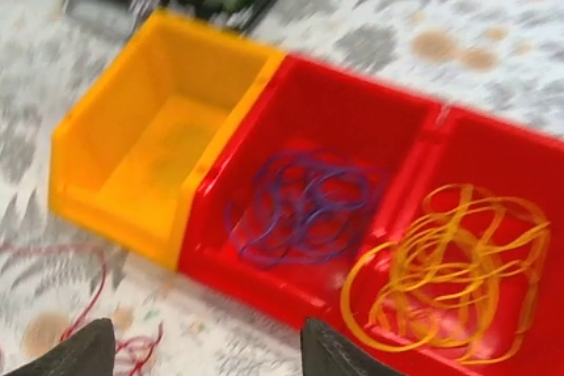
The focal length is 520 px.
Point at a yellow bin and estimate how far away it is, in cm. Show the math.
Location: (134, 151)
Edge pixels: (98, 232), (204, 26)
Span in the image = sqrt((204 - 98)^2 + (232 - 26)^2) = 232 px
Real span ≈ 18.2 cm
Depth = focal length * real span / span in the image = 520 * 18.2 / 232 = 40.8 cm
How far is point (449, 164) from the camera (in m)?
0.373
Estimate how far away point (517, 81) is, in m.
0.446
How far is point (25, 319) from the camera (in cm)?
39.7
